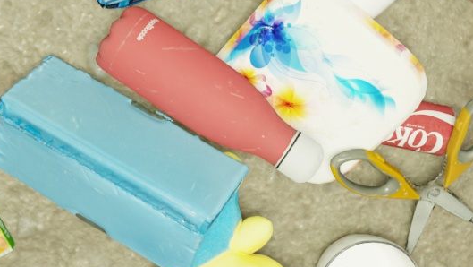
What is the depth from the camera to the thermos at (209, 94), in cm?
79.4
